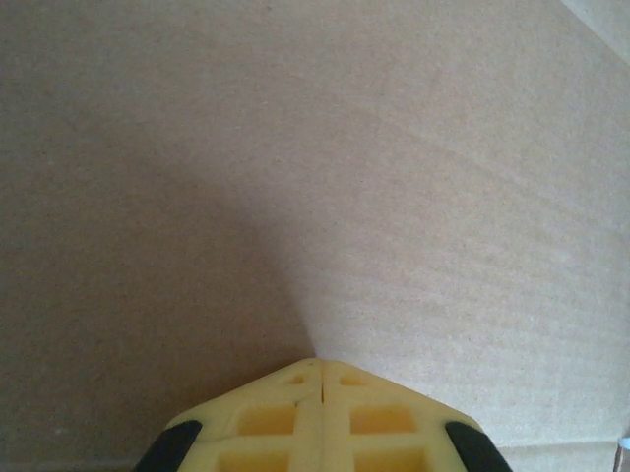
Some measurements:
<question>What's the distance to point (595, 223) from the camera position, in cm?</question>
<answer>I'd estimate 16.2 cm.</answer>
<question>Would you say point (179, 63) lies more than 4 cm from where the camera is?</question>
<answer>Yes.</answer>
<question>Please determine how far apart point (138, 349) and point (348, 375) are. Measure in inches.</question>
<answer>Best guess: 1.7 in.</answer>
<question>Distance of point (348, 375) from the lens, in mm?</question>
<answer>Depth: 82 mm.</answer>
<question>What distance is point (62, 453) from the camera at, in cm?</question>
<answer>About 7.5 cm from the camera.</answer>
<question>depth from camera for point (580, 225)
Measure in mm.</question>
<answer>Its depth is about 156 mm.</answer>
